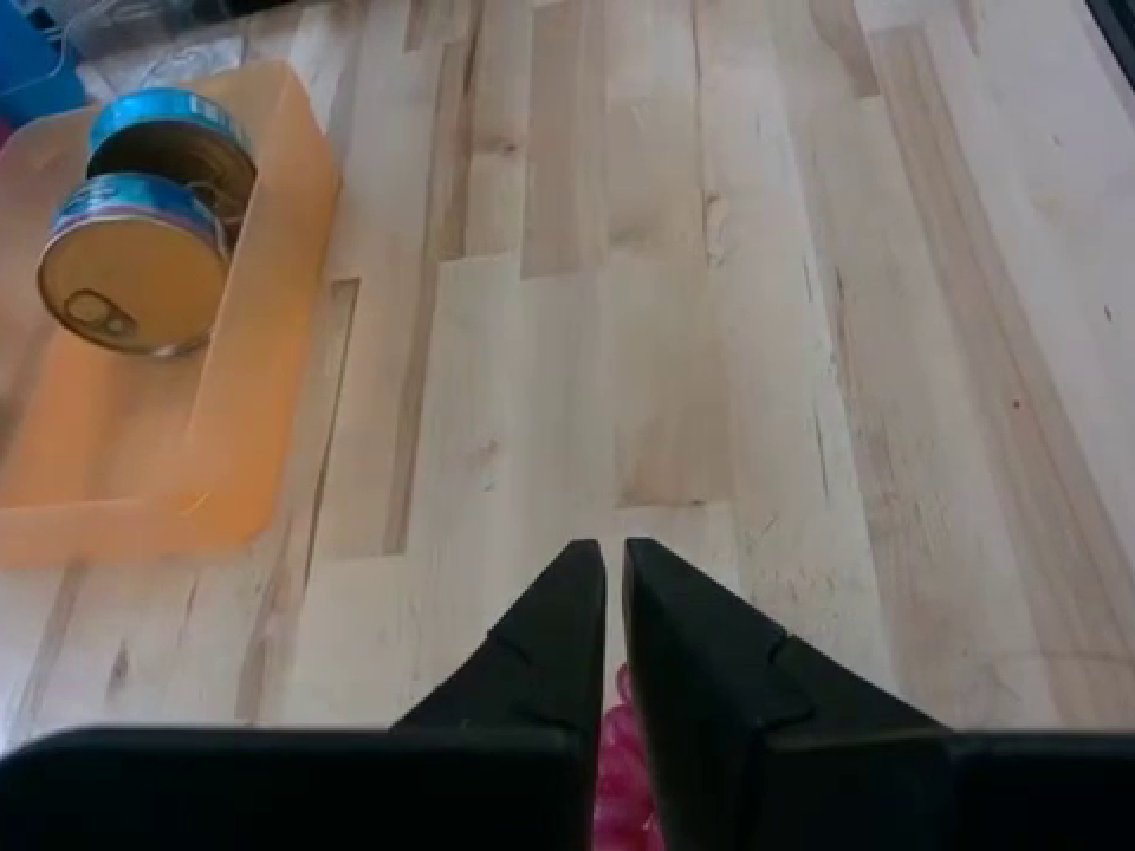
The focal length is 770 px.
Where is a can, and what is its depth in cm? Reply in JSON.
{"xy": [135, 251], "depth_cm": 35.6}
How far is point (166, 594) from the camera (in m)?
0.334
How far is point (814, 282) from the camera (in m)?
0.324
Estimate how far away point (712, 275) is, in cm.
34.0
